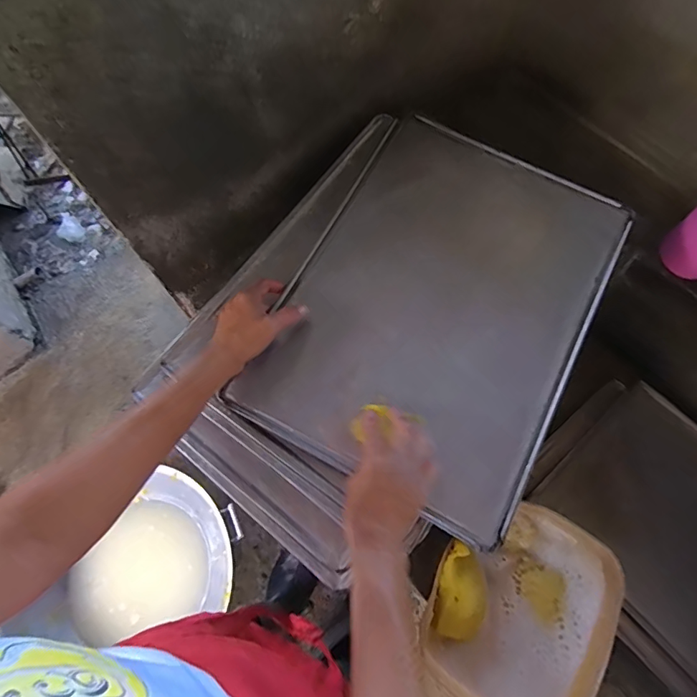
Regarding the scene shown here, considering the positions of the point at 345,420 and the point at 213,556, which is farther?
the point at 213,556

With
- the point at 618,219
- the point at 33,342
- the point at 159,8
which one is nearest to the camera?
the point at 159,8

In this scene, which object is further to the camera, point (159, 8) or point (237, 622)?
point (237, 622)

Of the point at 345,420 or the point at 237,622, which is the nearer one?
the point at 345,420

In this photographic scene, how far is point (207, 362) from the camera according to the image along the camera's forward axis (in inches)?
17.62

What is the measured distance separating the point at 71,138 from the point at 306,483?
0.388m

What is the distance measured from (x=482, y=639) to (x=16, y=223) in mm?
1832

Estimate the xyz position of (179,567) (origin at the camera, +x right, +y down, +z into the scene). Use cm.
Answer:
(-42.4, 55.0, 114.4)

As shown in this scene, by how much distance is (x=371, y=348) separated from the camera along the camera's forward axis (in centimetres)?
51.3

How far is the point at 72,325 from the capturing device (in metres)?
1.480

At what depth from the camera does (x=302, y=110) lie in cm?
55.4

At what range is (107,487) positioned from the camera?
375mm

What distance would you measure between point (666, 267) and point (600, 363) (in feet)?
0.692

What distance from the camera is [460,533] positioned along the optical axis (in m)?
0.453

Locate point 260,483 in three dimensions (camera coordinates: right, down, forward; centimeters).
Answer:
(-10.2, 15.6, 52.7)

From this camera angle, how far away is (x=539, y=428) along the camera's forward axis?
0.488 metres

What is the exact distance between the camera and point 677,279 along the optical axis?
647 millimetres

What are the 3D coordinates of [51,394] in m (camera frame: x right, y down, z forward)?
(-0.891, 0.137, 1.371)

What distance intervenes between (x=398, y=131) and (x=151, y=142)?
1.025 ft

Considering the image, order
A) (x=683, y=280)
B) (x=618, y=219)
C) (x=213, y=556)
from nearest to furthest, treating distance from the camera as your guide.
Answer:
1. (x=618, y=219)
2. (x=683, y=280)
3. (x=213, y=556)

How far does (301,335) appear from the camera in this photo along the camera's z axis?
0.516 meters

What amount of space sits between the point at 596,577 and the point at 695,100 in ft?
2.022

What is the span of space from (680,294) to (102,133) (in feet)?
2.461
